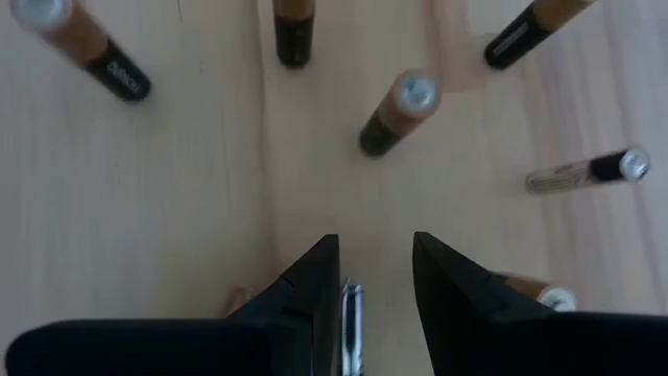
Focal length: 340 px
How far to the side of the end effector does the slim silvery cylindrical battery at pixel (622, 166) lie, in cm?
right 8.0 centimeters
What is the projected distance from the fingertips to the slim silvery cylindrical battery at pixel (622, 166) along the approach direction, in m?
about 0.007 meters
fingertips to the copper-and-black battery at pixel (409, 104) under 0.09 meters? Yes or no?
yes
